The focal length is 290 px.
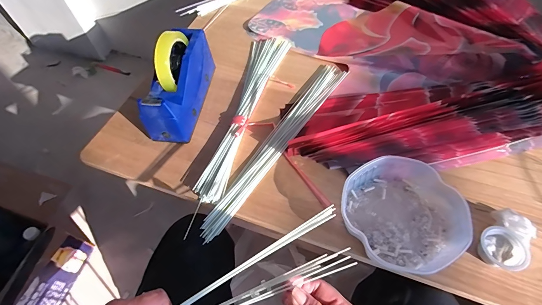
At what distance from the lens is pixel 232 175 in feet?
1.518

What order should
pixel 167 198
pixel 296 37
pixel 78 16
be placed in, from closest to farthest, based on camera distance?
1. pixel 296 37
2. pixel 167 198
3. pixel 78 16

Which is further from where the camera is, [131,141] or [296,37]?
[296,37]

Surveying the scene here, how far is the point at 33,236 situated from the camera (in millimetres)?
734

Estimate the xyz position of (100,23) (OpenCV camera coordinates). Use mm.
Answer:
(-760, -577, 1275)

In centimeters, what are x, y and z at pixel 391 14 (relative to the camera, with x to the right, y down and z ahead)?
(27.1, -30.8, 63.9)

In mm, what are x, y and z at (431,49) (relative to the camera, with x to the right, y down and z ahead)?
(313, -201, 555)

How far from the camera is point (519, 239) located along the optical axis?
1.205 feet

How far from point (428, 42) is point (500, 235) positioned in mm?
381

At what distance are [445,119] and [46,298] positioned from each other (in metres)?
1.046

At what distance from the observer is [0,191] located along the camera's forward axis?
2.560 feet

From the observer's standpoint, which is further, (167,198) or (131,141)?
(167,198)

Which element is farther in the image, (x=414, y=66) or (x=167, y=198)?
(x=167, y=198)

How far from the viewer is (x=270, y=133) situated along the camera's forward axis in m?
0.505

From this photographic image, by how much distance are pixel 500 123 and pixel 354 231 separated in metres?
0.314

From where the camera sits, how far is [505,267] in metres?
0.364

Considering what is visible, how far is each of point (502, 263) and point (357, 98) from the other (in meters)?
0.324

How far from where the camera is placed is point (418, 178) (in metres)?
0.434

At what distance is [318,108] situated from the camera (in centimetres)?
53.0

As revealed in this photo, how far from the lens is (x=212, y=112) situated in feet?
1.768

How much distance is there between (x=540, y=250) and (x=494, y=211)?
72mm

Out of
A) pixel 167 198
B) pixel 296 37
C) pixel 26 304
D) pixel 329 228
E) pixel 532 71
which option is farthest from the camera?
pixel 167 198

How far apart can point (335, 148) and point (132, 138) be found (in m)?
0.357
